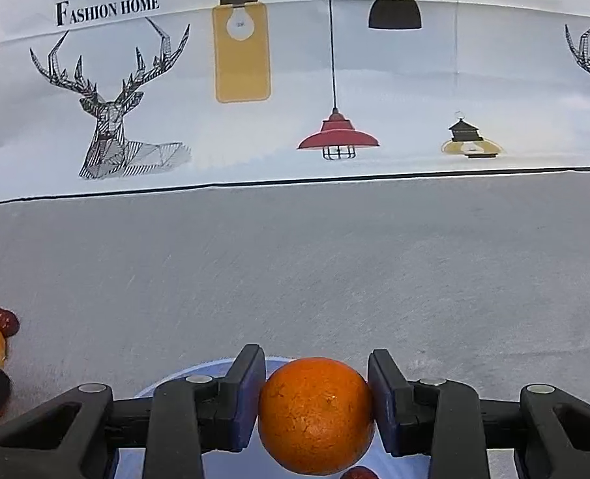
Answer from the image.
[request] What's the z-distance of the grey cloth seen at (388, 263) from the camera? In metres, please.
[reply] Looks like 0.368m.
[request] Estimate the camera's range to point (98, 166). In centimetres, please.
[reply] 49.9cm, roughly.
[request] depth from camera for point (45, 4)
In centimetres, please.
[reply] Estimated at 47.6cm.
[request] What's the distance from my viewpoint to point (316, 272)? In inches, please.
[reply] That's 14.5in.
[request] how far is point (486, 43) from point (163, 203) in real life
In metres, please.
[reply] I get 0.387m.
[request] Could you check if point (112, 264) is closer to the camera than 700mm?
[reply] Yes.
